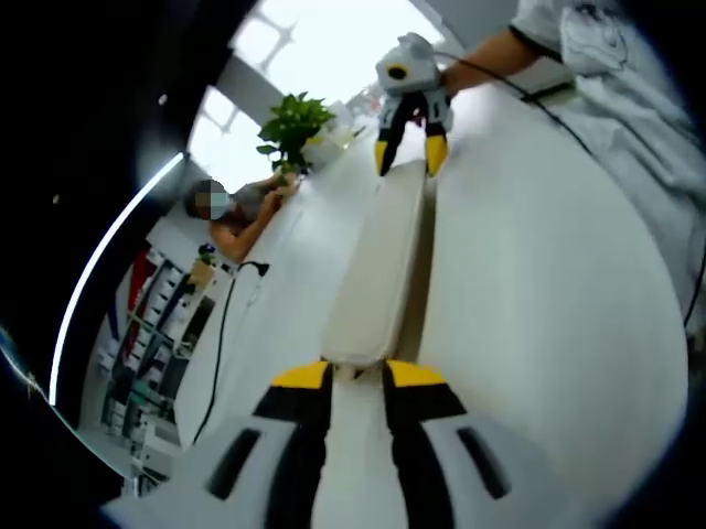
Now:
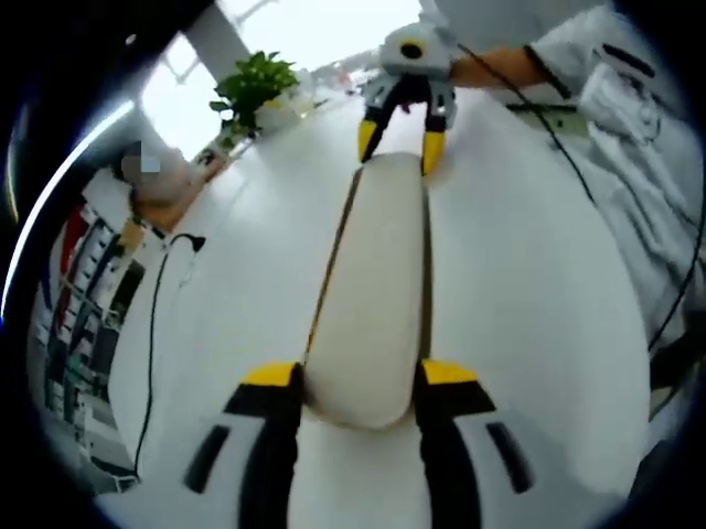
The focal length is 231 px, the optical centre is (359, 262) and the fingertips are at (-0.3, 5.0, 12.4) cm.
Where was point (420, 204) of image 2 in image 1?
[421, 202]
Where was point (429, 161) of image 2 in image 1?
[433, 163]
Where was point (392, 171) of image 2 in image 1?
[404, 178]
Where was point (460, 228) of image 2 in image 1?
[463, 215]
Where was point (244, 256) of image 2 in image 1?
[301, 271]
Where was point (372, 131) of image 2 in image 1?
[384, 149]
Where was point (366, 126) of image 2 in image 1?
[379, 145]
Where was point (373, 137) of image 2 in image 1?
[386, 153]
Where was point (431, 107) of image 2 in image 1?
[429, 116]
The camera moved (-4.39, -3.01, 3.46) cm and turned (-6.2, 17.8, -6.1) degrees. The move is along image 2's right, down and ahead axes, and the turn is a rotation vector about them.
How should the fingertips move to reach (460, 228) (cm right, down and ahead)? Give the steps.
In image 1: (463, 215)
Lens distortion: small
With the camera's turn undone = (463, 215) rotated by (6.2, -17.8, 6.1) degrees = (392, 201)
Parallax in x = 392 − 460 = -68 px
Pixels from centre = 392 − 359 = 33 px
Depth = (focal length × move right − pixels from centre × move ahead) / parallax = (231 × (-4.39) − 33 × 3.46) / (-68) = (-1014.09 − 114.18) / (-68) = -1128.27 / (-68) = 16.6 cm
Right of the camera ≈ 7.8 cm
Down from the camera ≈ -2.6 cm
From the fingertips = (right, down, depth) − fingertips = (7.8, -2.6, 16.6) − (-0.3, 5.0, 12.4) = (8.1, -7.6, 4.2) cm
Would closing now pinch that exact spot? no
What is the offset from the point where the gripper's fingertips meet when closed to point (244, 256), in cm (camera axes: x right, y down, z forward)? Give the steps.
In image 1: (301, 271)
Lens distortion: too large to triangulate
Depth ≈ 28.4 cm
Right of the camera ≈ -15.5 cm
Down from the camera ≈ -0.9 cm
From the fingertips = (right, down, depth) − fingertips = (-15.5, -0.9, 28.4) − (-0.3, 5.0, 12.4) = (-15.2, -5.9, 16.0) cm
Would closing now pinch that exact spot? no
